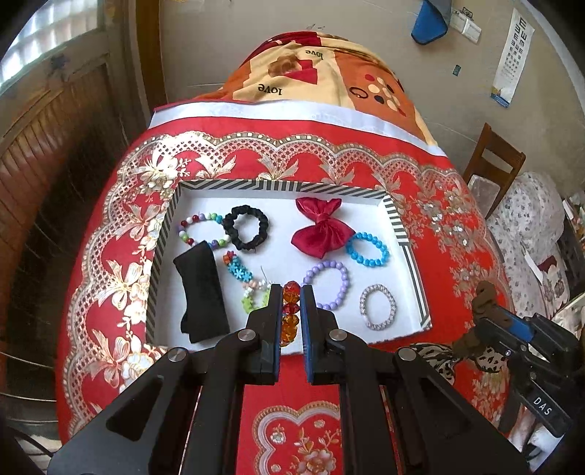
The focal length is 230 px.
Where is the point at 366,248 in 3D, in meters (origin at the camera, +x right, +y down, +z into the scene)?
(0.113, 0.013, 0.318)

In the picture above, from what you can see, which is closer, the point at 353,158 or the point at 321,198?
the point at 321,198

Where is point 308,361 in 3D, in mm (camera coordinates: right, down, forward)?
(7, 44, 73)

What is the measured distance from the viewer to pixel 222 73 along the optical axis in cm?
56.4

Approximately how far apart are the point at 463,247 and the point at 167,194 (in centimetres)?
56.2

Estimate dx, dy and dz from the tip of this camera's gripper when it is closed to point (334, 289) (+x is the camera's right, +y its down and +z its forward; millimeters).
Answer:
(58, 28, 147)

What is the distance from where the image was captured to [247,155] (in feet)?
1.192

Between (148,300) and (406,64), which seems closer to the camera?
(148,300)

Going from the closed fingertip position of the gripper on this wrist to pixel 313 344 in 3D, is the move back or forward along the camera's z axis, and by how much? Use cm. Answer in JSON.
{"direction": "back", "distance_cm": 5.3}

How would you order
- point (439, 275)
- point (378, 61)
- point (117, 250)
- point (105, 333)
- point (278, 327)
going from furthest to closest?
1. point (378, 61)
2. point (439, 275)
3. point (117, 250)
4. point (105, 333)
5. point (278, 327)

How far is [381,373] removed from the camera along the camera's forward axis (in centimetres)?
6.3

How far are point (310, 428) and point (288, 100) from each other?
0.533 metres

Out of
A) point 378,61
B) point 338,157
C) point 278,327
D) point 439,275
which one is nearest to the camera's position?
point 278,327

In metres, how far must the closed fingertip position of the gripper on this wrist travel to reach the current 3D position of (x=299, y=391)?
0.153

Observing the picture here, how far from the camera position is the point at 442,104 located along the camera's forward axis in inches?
24.58

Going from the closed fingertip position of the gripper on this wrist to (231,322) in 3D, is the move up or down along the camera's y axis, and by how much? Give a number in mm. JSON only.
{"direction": "down", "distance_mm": 59}

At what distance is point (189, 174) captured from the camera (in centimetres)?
34.9

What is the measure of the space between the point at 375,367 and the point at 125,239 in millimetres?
343

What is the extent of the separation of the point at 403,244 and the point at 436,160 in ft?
1.091

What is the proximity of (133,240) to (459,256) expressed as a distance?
56.0 centimetres

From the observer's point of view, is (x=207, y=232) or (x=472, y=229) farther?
(x=472, y=229)

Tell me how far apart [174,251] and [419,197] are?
45.5 centimetres

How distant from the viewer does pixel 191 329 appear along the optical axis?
19.9cm

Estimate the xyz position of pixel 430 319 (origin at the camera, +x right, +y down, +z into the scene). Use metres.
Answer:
(0.177, 0.101, 0.231)

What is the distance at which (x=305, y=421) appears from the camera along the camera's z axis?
0.617 feet

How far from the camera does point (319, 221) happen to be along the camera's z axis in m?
0.306

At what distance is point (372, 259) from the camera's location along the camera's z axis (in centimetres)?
30.1
